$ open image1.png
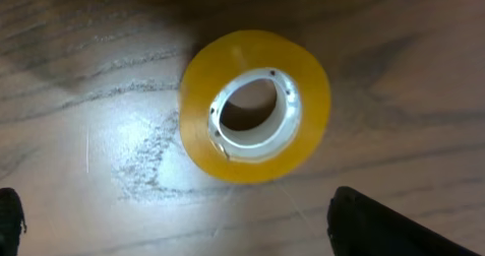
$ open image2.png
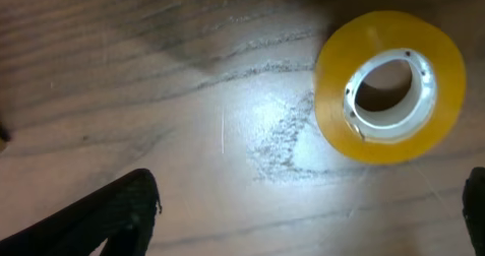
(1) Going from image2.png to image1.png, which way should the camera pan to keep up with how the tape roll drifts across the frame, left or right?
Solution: left
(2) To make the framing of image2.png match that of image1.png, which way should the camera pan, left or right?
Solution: right
